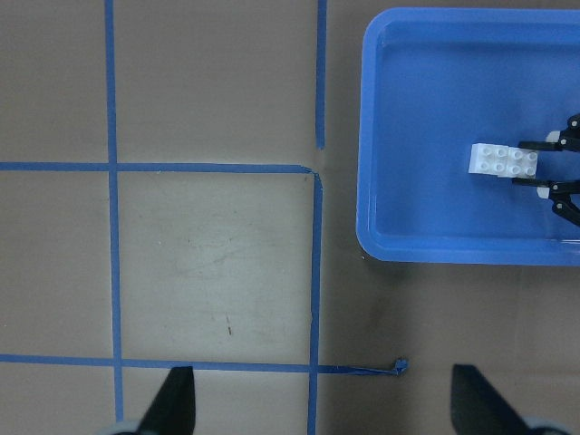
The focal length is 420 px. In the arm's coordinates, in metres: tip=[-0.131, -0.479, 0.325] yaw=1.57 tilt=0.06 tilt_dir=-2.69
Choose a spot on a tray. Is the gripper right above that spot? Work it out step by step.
Tray: pixel (456, 79)
Where the gripper would land: (313, 251)
Offset right in the picture ≈ 0.163 m
Offset up in the picture ≈ 0.190 m
Picture right, in the arm's axes = (cos(yaw), sin(yaw)) = (cos(1.57), sin(1.57)) = (0.001, 1.000)
Picture up, in the arm's axes = (-sin(yaw), cos(yaw)) = (-1.000, 0.001)
Move = offset right * picture right + offset up * picture up = 0.163 * (0.001, 1.000) + 0.190 * (-1.000, 0.001) = (-0.190, 0.163) m
Goal = tip + move = (-0.131, -0.479) + (-0.190, 0.163) = (-0.321, -0.316) m
Distance to move = sqrt((-0.190)^2 + 0.163^2) = 0.250 m
Lined up (within 0.02 m)? 0.250 >= 0.02, so no
